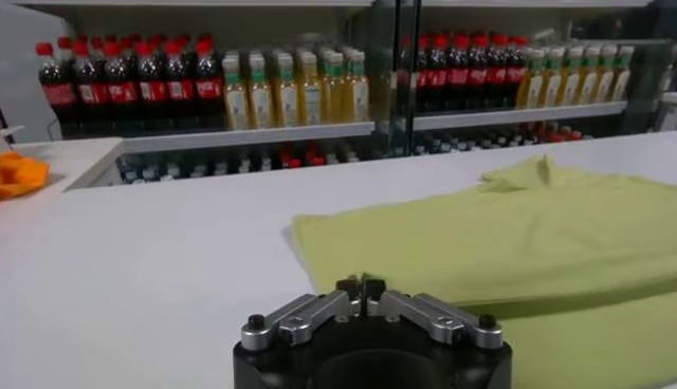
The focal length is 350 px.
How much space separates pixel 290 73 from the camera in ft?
3.21

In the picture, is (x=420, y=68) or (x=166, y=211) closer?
(x=166, y=211)

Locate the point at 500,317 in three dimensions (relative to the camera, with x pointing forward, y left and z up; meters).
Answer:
(0.268, -0.125, -0.091)

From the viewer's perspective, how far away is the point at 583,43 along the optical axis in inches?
50.32

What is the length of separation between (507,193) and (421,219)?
0.14 meters

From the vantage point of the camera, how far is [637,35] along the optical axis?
1.23 m

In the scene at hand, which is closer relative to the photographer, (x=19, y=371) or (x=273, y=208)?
(x=19, y=371)

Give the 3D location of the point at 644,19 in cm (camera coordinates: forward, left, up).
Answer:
(119.7, -105.7, 62.1)

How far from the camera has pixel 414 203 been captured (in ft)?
1.42

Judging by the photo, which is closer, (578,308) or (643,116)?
(578,308)

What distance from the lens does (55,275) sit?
1.036ft

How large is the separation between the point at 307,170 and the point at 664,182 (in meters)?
0.51

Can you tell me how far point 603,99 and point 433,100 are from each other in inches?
26.59

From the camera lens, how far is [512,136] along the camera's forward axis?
1384mm

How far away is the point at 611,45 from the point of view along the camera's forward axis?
1.22 metres

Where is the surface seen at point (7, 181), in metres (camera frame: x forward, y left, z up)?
(0.495, 0.473, 0.026)

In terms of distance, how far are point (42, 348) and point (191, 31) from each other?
113.9cm

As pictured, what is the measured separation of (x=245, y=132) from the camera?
97.6 cm

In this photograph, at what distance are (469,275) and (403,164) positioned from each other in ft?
0.90

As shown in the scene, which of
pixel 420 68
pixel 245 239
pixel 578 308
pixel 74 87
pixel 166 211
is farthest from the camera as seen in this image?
pixel 420 68

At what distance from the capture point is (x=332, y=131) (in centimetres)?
103.6

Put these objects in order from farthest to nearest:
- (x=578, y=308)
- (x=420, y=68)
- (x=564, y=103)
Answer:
(x=564, y=103)
(x=420, y=68)
(x=578, y=308)

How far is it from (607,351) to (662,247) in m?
0.19
